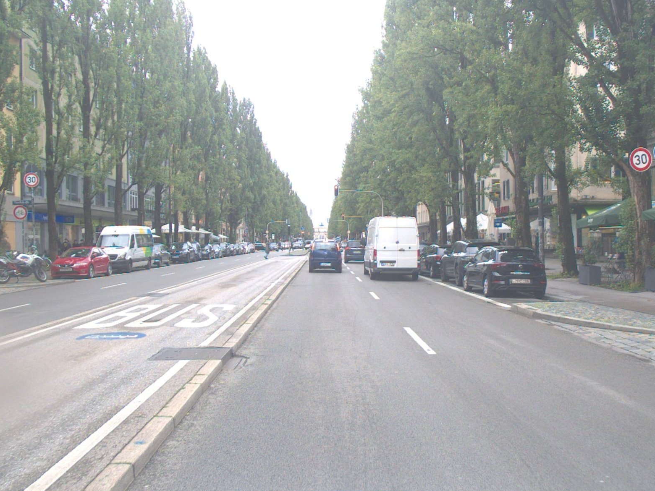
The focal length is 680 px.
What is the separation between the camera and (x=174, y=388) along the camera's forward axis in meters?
6.60

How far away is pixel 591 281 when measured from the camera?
22.6 meters

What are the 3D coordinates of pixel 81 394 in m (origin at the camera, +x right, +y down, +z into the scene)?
(-2.32, 1.34, 6.45)

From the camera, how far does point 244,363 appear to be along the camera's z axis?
8.78m

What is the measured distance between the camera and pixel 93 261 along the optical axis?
32396 mm

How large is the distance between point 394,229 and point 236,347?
18.6m

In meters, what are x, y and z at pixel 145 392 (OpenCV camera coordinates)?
(-1.72, 1.32, 6.43)

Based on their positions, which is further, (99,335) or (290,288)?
(290,288)

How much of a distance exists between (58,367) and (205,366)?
168 centimetres

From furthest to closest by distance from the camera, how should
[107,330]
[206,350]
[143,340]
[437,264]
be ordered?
[437,264], [107,330], [143,340], [206,350]

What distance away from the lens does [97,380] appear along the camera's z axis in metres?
7.04

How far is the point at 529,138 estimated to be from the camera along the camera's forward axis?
2841 centimetres

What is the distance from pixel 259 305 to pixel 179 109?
2040 inches

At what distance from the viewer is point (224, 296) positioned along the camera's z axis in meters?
17.5

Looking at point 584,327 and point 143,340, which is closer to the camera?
point 143,340

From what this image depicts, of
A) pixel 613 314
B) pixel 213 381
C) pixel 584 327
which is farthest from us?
pixel 613 314

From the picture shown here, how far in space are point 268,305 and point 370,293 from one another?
569 cm

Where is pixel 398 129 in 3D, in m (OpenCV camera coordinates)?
(5.66, -8.77, 53.80)

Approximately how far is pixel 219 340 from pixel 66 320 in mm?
4257

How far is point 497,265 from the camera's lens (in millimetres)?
19280

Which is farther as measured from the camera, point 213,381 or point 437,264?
point 437,264

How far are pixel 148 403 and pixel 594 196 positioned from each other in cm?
4322

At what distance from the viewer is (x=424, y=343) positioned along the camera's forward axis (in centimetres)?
1040
